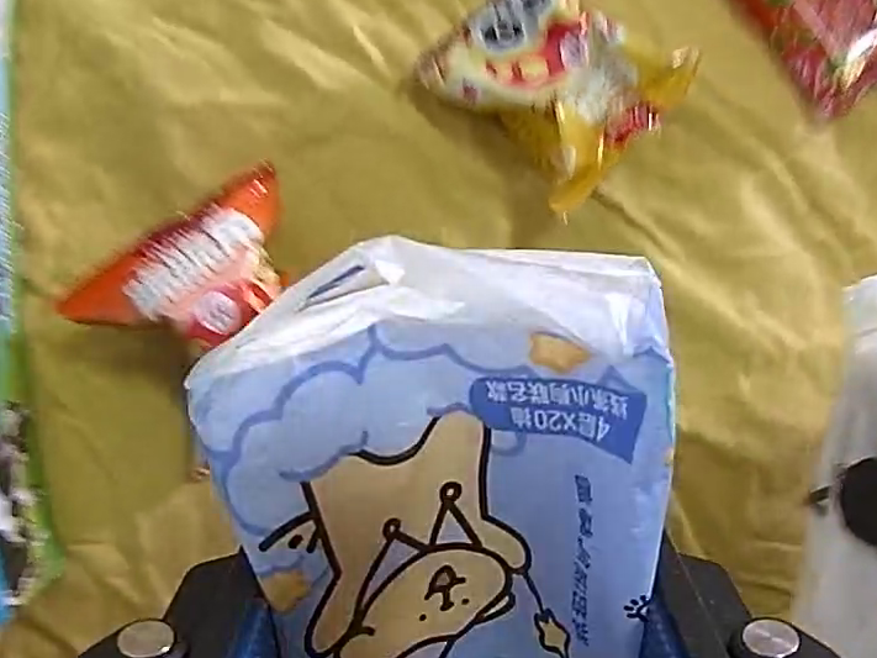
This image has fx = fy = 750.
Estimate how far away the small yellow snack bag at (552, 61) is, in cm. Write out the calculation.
Actual size ≈ 8.6 cm
Edge pixels: (489, 1), (633, 138)
Apparent size = √((633 - 489)² + (138 - 1)²) = 199 px
Depth = focal length · actual size / apparent size = 750 · 8.6 / 199 = 32.4 cm
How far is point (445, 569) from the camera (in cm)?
8.7
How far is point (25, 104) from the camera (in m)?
0.280
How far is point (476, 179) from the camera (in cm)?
31.2
